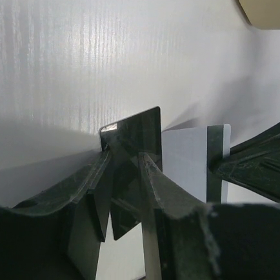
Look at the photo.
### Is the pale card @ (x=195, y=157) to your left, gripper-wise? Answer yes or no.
no

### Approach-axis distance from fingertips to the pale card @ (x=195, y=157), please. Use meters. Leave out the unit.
0.025

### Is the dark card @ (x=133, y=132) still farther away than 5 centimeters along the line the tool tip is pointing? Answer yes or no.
no

